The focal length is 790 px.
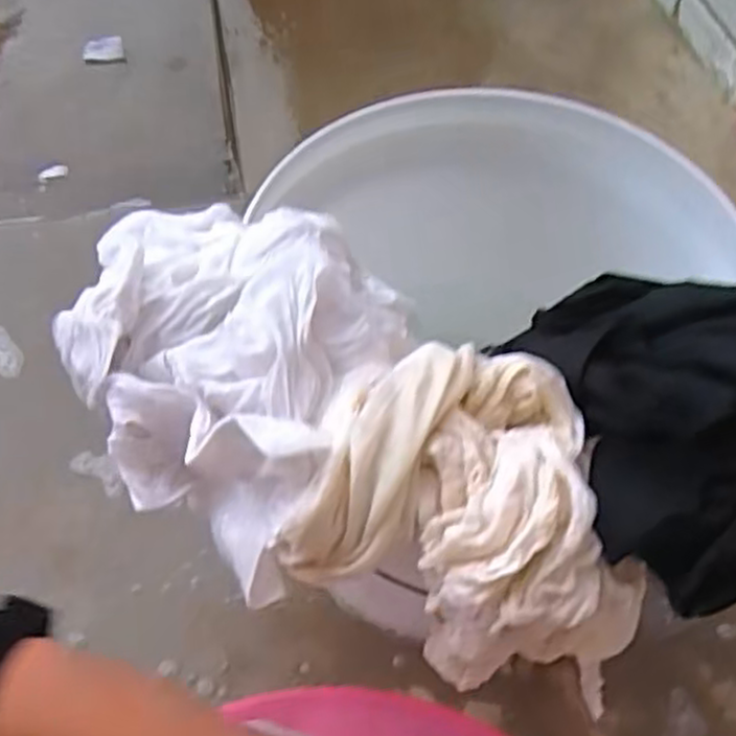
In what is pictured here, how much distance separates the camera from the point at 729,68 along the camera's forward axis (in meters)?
0.85

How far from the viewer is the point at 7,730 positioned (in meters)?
0.25

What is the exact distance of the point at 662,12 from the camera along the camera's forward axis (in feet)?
3.13

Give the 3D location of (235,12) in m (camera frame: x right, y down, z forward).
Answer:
(-0.157, -0.424, 0.937)

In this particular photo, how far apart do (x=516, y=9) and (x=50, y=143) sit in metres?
1.14

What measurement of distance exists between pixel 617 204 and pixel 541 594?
0.27 metres

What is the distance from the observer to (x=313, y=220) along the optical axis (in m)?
0.33

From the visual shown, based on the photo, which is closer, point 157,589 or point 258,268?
point 258,268

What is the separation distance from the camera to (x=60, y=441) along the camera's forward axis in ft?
2.02

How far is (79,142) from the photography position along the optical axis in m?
1.74

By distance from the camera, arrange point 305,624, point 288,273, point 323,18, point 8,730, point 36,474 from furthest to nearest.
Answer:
point 323,18 > point 36,474 > point 305,624 > point 288,273 > point 8,730

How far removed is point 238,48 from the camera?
3.051 feet

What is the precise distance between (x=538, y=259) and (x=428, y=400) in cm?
25.1

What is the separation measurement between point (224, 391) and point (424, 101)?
23.7cm

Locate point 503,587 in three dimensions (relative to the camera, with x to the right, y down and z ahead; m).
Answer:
(0.046, 0.074, 0.266)

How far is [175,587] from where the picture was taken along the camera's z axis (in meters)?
0.55

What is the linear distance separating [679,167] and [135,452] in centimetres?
31.7

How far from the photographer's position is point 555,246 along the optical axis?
1.609 ft

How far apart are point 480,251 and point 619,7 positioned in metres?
0.68

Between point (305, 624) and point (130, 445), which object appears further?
point (305, 624)

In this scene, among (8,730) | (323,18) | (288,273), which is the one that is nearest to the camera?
(8,730)

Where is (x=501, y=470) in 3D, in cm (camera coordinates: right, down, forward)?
(4.7, 3.6, 27.5)
